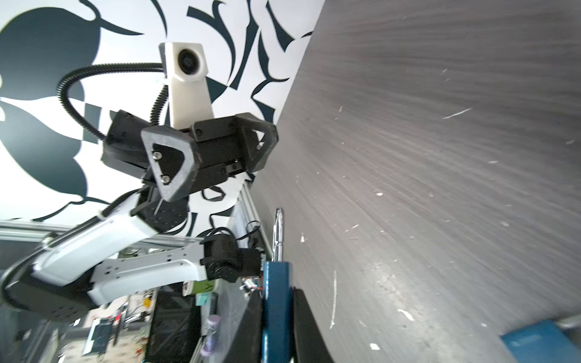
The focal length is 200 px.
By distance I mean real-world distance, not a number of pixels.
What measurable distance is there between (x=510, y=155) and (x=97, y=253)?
1.766ft

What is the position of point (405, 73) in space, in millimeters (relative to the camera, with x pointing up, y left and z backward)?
(143, -178, -283)

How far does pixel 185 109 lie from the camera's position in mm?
219

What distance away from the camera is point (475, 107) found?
208 mm

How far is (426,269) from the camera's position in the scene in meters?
0.217

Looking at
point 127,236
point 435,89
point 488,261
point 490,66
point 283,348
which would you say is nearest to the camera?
point 283,348

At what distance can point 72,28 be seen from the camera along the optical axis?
43.0 cm

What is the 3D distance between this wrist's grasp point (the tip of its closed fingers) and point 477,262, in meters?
0.206

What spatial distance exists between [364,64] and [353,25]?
0.105m

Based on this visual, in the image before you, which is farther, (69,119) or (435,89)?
(69,119)

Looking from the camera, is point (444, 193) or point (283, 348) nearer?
point (283, 348)

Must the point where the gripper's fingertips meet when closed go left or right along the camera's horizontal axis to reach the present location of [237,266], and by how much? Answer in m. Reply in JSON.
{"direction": "left", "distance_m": 0.087}

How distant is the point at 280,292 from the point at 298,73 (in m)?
0.573

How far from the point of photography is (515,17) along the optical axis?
196mm

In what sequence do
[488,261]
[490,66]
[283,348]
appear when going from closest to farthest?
[283,348], [488,261], [490,66]

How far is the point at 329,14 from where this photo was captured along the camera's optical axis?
1.557 feet

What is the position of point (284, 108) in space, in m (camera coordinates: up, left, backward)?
(0.204, -0.020, -0.591)

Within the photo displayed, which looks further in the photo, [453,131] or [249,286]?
[249,286]

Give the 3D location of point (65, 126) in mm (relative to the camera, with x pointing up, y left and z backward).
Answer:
(133, 525, -504)

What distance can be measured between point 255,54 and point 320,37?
18.4 centimetres

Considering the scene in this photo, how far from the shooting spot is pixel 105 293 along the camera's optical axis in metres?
0.378

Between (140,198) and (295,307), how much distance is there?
32.9 centimetres

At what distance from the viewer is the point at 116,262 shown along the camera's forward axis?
0.402 metres

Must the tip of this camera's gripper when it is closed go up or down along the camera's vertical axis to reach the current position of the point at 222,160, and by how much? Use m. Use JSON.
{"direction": "up", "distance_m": 0.076}

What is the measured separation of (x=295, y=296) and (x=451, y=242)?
0.205 m

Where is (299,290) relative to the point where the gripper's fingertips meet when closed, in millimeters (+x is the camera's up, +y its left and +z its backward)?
(7, -11, 6)

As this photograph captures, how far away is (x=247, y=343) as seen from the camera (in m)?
0.062
